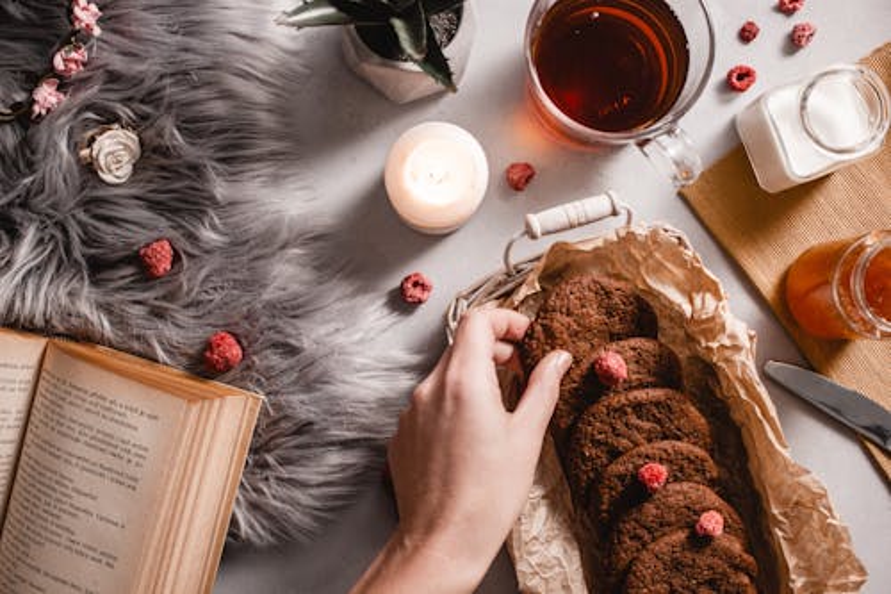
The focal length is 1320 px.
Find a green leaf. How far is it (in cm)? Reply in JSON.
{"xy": [437, 65], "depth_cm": 75.6}
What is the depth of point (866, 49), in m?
0.87
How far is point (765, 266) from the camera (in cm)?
84.8
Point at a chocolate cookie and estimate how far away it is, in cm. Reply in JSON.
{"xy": [629, 430], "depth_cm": 77.3}
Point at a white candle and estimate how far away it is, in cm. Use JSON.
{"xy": [435, 177], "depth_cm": 81.7}
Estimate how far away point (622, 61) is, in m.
0.83
